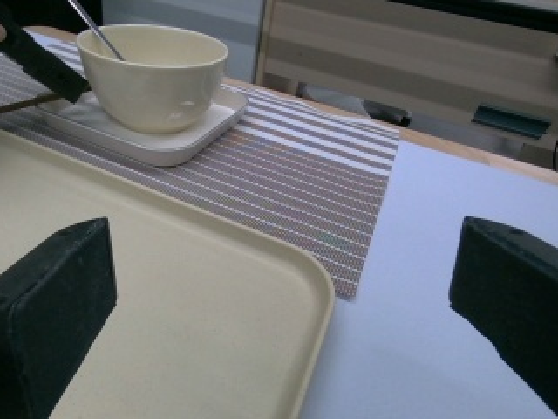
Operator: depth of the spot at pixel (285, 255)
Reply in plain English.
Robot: 8.4 inches, roughly.
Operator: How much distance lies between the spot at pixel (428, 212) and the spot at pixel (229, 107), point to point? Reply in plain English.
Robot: The distance is about 8.3 inches.
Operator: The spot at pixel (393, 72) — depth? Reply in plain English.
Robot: 52.3 inches or so.
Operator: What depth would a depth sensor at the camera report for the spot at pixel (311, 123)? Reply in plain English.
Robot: That's 15.5 inches.
